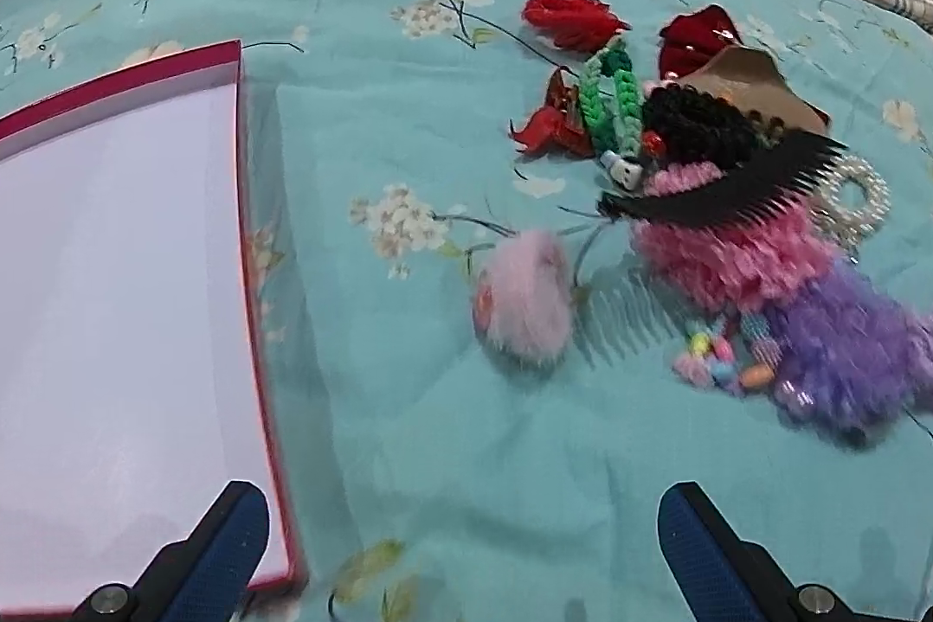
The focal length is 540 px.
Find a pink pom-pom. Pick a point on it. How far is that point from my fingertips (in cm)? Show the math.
Where the fingertips would meet: pixel (460, 481), depth ≈ 13.1 cm
Pink pom-pom: pixel (527, 311), depth ≈ 19.6 cm
Forward = object depth - fingertip depth = 19.6 - 13.1 = 6.5 cm
Right of the fingertips ≈ 2.4 cm
Down from the fingertips ≈ -4.6 cm
Total distance = √(forward² + right² + down²) = √(6.5² + 2.4² + (-4.6)²) = 8.3 cm
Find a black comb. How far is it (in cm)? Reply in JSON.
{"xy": [730, 189], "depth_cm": 20.3}
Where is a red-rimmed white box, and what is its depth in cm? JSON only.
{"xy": [81, 328], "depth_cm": 19.7}
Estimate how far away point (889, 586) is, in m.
0.138
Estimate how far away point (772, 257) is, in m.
0.187
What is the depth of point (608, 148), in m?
0.266
